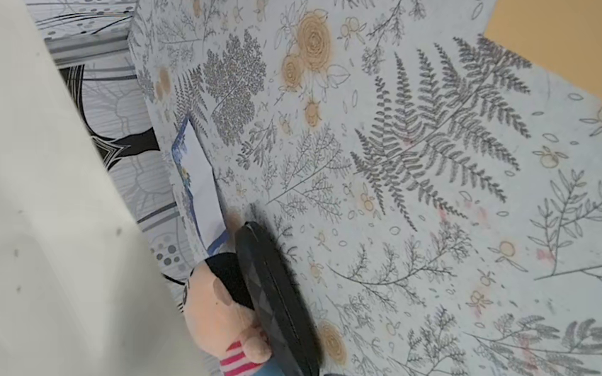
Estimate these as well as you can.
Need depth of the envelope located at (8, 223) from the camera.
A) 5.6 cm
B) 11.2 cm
B)
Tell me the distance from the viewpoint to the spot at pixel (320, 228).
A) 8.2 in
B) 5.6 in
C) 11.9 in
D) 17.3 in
D)
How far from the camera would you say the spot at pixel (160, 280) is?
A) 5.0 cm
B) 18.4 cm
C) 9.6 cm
C)
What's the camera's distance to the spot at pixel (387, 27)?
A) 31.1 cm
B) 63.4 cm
A)
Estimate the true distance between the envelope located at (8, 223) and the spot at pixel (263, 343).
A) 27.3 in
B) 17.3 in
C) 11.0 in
B)
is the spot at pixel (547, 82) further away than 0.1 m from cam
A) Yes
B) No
A)
